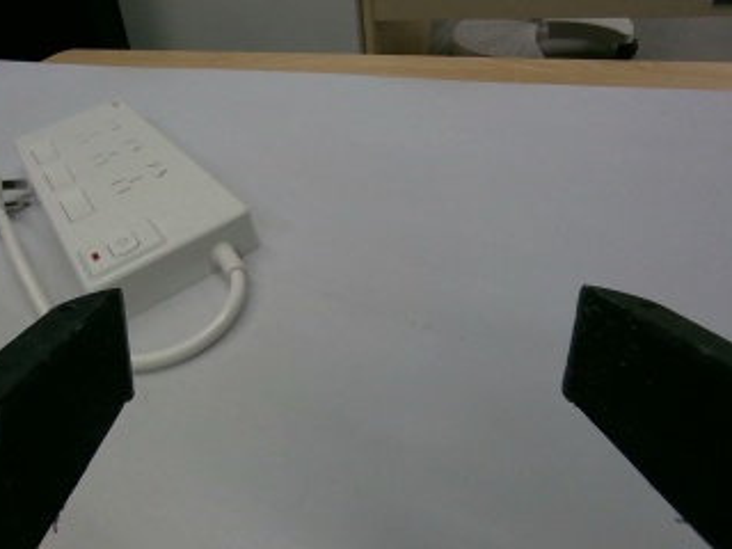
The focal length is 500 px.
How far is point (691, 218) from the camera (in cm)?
22.5
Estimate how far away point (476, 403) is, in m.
0.18
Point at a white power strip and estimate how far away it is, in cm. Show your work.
Pixel: (145, 211)
Opposite edges: (58, 236), (196, 162)
Apparent size = sqrt((196 - 58)**2 + (236 - 162)**2) = 157 px
Physical size ~ 8.4 cm
Depth = focal length * physical size / apparent size = 500 * 8.4 / 157 = 26.8 cm
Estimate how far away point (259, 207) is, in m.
0.29
